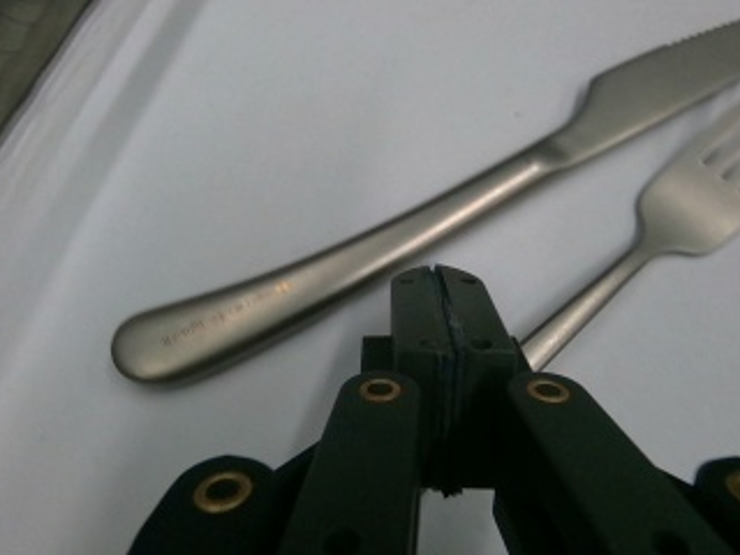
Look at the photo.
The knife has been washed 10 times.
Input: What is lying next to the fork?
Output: A knife is lying next to the fork.
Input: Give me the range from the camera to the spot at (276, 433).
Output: Estimated at 10.7 centimeters.
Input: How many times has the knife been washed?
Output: The knife has been washed 10 times.
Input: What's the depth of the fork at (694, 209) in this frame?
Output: That's 12.5 centimeters.
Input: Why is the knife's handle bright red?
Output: It isn't red; it's silver-coloured metal.
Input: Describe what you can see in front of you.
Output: A metal knife and a metal fork lie on a white surface, with my closed black gripper in the foreground.
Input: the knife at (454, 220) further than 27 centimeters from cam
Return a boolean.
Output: false
